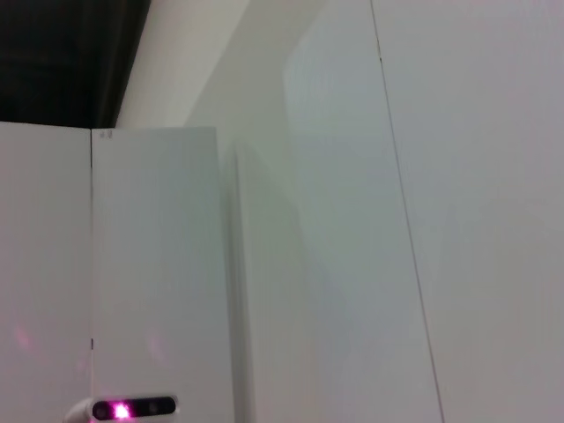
Input: how far the white cabinet at (150, 264) from the point at (495, 267)
(in metres)
Output: 0.97 m
Input: how far the point at (411, 300) from the point at (69, 188)
(in metres)
Output: 1.01 m
Input: how far the point at (234, 374) from the point at (154, 367)
(in metres)
Output: 0.21 m
